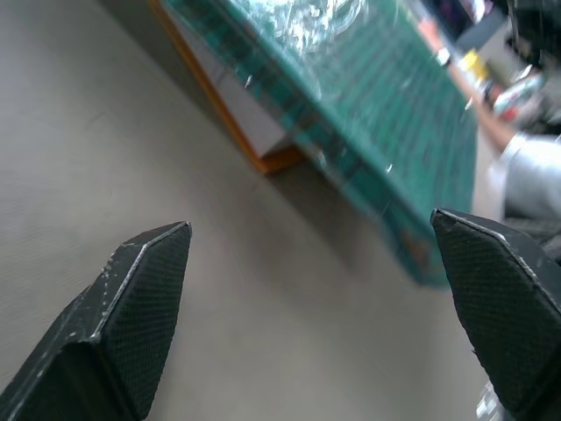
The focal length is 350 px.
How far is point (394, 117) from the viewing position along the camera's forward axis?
15.9 cm

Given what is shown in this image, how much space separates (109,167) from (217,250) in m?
0.044

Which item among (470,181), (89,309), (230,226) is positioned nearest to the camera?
(89,309)

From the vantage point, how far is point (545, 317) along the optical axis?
0.191 ft

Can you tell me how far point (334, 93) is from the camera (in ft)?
0.440

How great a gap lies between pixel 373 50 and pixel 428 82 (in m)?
0.054

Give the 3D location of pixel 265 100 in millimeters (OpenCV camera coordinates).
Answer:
(-6, -44, 135)

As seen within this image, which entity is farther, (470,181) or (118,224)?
(470,181)

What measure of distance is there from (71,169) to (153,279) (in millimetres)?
51

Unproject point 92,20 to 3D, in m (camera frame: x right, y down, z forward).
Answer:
(-0.072, -0.074, 0.131)

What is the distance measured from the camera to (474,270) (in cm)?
7.8

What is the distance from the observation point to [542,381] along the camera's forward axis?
60mm

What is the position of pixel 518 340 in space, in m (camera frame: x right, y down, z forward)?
(0.045, 0.024, 0.064)

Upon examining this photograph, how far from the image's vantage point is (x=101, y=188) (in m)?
0.104

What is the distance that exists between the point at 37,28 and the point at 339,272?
0.147 m

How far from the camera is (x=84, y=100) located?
11.5 centimetres

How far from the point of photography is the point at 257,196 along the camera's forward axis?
145mm

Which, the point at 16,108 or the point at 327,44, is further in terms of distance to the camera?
the point at 327,44

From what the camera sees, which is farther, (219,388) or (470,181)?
(470,181)

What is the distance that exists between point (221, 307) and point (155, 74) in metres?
0.096

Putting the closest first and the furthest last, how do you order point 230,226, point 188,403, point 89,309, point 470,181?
point 89,309
point 188,403
point 230,226
point 470,181

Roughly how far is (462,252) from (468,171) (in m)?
0.133

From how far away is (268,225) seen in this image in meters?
0.141
